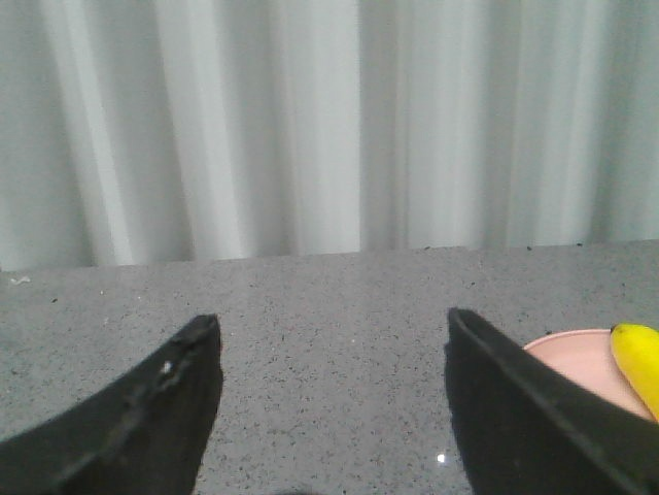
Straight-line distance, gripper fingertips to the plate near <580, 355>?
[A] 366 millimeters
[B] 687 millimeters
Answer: A
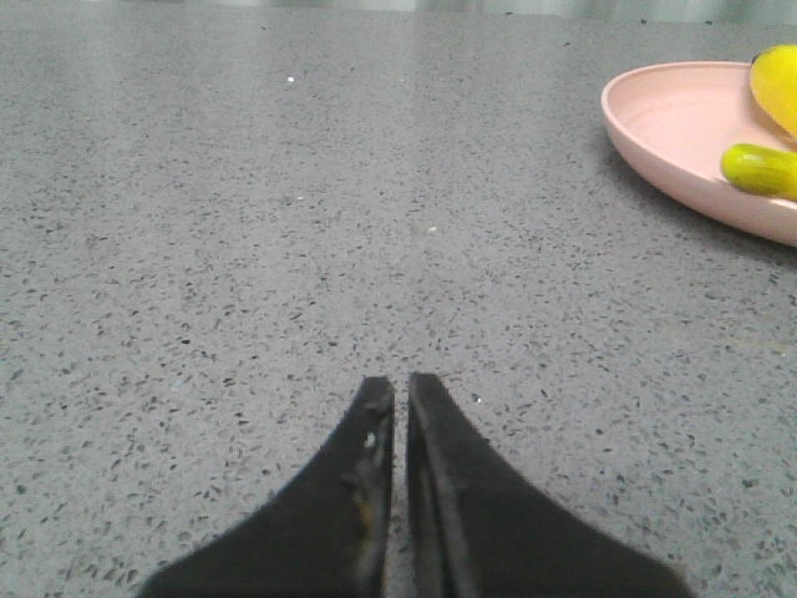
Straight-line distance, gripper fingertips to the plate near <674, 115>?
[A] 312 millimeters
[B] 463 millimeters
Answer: A
